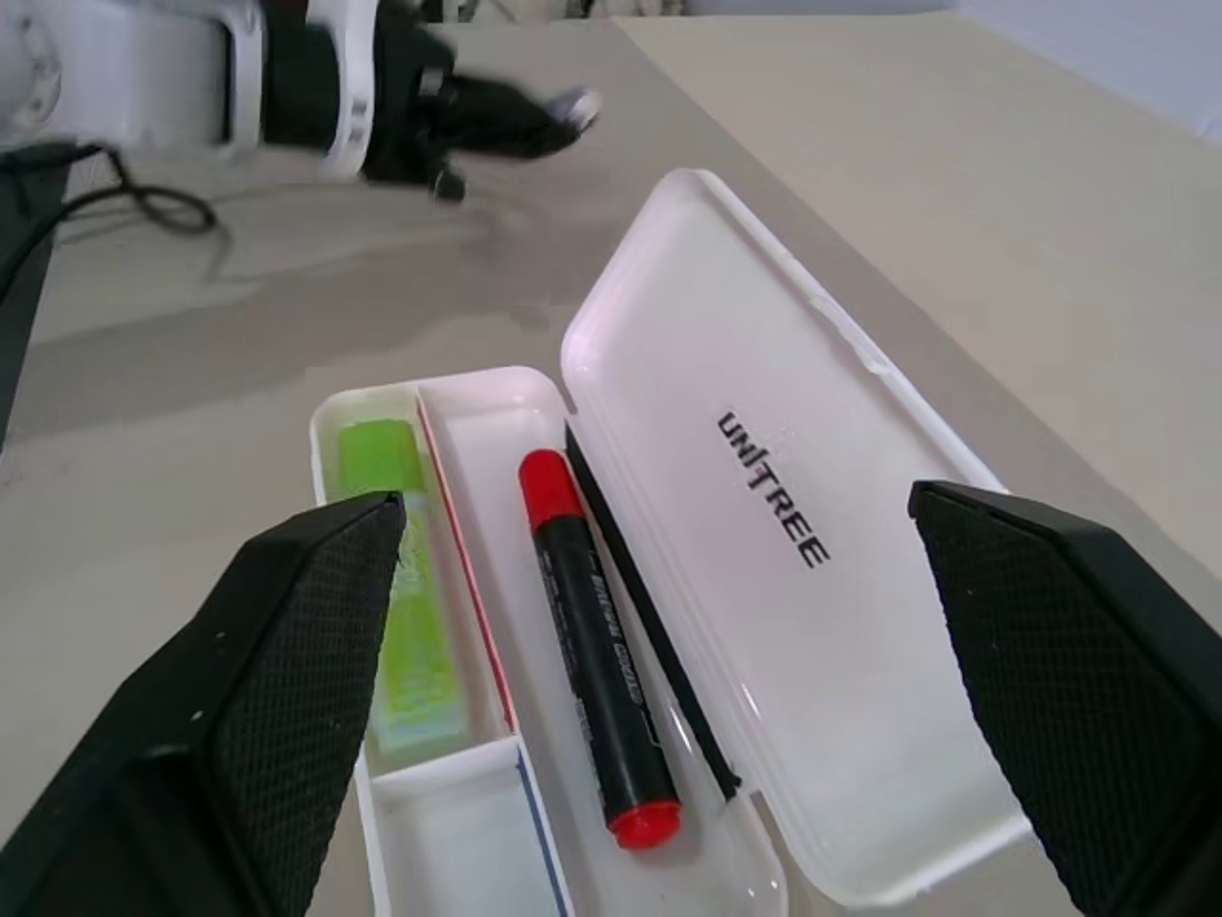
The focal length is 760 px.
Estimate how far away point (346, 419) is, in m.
0.271
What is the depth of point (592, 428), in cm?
27.7
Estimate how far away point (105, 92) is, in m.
0.246
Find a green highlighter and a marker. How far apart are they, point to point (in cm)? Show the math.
Green highlighter: at (417, 717), depth ≈ 20.0 cm
Marker: at (638, 793), depth ≈ 18.2 cm
Difference in the image plane ≈ 5.9 cm
Depth difference = 20.0 - 18.2 = 1.8 cm
Distance = sqrt(difference in the image plane^2 + depth difference^2) = sqrt(5.9^2 + 1.8^2) = 6.2 cm
